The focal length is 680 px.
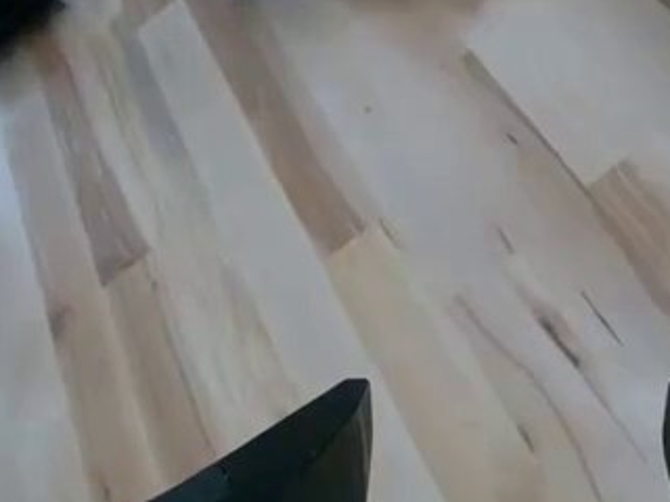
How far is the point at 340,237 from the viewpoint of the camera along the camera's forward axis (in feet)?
1.213

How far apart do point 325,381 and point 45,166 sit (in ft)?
0.975

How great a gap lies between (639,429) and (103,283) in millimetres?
329

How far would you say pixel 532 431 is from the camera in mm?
275

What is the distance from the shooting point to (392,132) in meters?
0.381

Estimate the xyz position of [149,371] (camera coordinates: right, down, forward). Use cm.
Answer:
(-10.1, 6.8, 40.0)

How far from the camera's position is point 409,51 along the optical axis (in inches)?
15.71

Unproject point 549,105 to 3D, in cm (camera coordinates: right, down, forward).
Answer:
(10.8, -7.4, 33.6)

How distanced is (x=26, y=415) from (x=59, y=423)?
3.0 centimetres

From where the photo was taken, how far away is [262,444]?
0.270 feet

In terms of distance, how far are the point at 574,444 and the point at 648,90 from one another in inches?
6.78

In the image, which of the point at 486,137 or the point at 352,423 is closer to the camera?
the point at 352,423

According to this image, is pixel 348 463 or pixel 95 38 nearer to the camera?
pixel 348 463

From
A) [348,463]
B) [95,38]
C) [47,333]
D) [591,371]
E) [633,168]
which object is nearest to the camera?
[348,463]

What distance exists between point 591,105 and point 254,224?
0.197 metres

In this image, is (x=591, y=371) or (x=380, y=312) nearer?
(x=591, y=371)

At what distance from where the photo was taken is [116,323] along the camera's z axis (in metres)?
0.429

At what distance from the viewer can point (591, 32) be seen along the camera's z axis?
341mm

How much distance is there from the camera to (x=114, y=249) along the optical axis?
456mm

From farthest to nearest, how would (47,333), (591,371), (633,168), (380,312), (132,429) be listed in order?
(47,333) > (132,429) > (380,312) > (633,168) > (591,371)

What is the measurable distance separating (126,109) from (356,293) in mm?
247

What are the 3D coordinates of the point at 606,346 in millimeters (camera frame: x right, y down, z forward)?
(115, 40, 273)

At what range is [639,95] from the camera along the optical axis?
0.313 m
